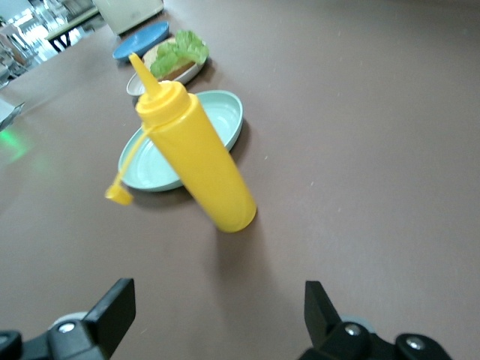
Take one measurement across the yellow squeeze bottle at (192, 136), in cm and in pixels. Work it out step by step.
True size ≈ 4.4 cm
Endpoints: (165, 158), (211, 123)
Size in pixels = √((211 - 165)² + (158 - 123)²) = 58 px
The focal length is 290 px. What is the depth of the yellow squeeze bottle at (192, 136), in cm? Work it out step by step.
Distance from the camera = focal length × true size / size in pixels = 290 × 4.4 / 58 = 22.0 cm
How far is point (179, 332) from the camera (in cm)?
24.5
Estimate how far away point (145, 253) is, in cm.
32.1
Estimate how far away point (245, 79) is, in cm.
50.3
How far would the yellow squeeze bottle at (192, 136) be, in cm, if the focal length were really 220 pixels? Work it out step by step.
Distance from the camera = focal length × true size / size in pixels = 220 × 4.4 / 58 = 16.7 cm
